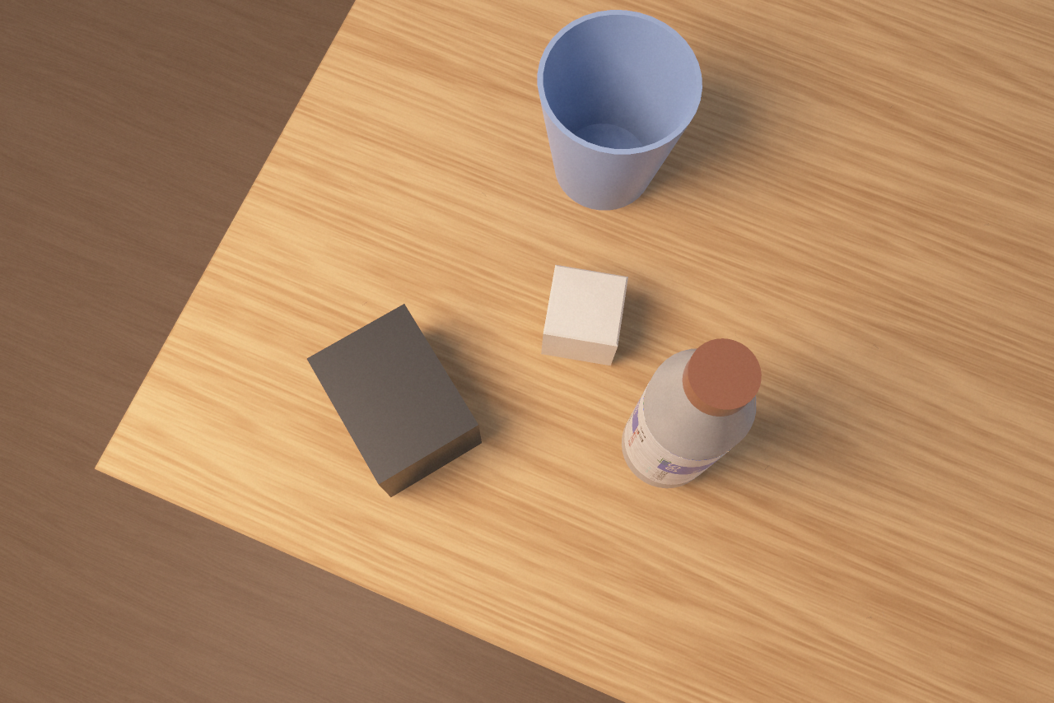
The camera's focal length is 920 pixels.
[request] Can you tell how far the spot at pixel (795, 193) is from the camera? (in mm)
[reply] approx. 569 mm
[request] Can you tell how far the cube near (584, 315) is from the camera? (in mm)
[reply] approx. 501 mm
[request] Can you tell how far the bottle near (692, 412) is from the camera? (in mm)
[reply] approx. 393 mm
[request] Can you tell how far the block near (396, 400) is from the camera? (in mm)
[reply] approx. 477 mm
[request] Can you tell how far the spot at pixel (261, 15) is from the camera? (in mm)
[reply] approx. 1389 mm
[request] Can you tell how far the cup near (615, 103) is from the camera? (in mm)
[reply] approx. 558 mm
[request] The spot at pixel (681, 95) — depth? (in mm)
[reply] approx. 506 mm
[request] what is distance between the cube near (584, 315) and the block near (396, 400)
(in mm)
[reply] approx. 111 mm
